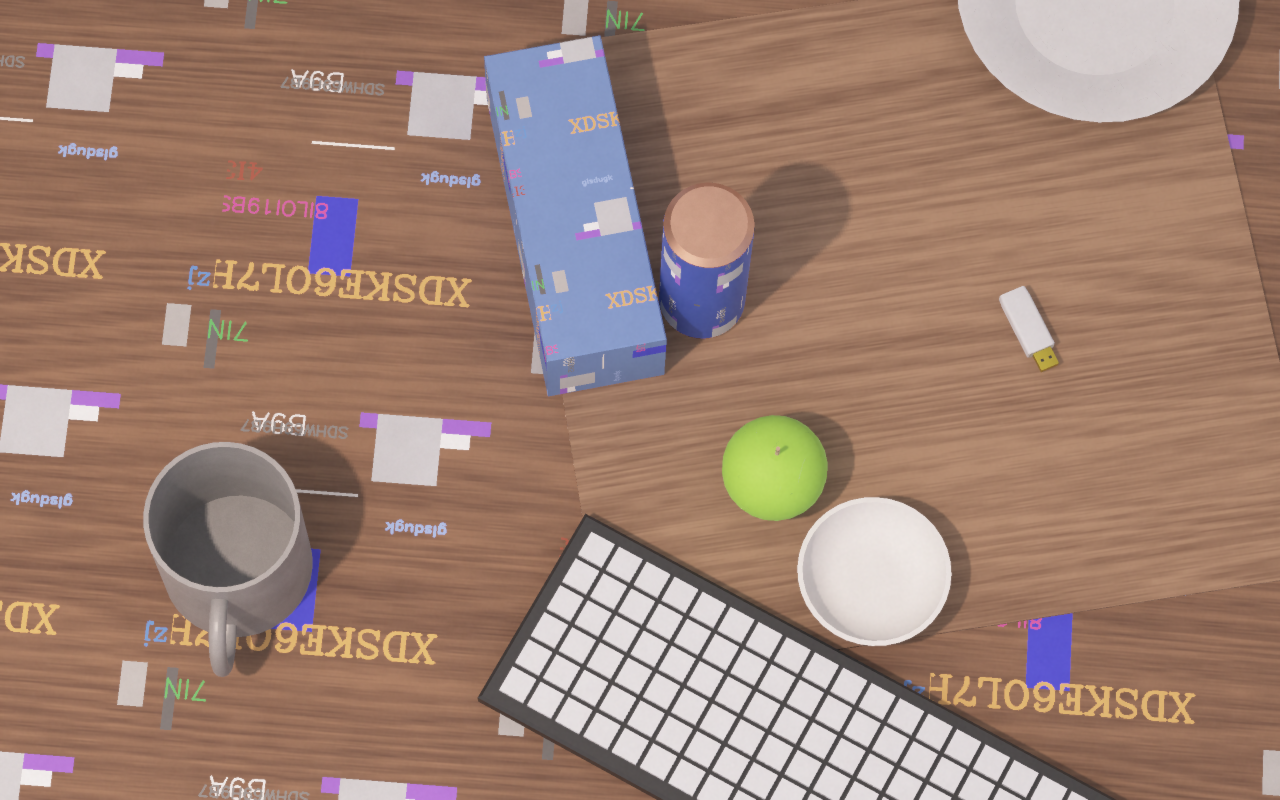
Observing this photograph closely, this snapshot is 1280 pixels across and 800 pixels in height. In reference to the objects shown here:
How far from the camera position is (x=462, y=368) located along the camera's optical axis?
7.345 ft

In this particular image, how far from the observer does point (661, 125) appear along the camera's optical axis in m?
2.289

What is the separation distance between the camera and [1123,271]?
2.263m

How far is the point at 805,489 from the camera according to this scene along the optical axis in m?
2.166

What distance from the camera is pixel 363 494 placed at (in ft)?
7.259

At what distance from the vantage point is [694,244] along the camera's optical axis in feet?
6.958

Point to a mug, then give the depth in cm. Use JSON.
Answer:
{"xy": [228, 543], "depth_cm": 219.7}

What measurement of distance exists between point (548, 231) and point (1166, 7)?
17.04 inches

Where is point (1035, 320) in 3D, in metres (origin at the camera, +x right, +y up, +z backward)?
(0.243, 0.049, -2.242)

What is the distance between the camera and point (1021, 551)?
220.6 cm

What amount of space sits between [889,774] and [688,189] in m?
0.362

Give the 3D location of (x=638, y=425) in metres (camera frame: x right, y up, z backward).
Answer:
(-0.001, -0.016, -2.227)

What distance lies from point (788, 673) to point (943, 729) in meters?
0.097

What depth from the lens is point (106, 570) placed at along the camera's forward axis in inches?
86.43

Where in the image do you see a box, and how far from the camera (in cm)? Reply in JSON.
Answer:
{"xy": [575, 216], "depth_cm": 219.6}

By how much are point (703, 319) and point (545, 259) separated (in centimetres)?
10.3
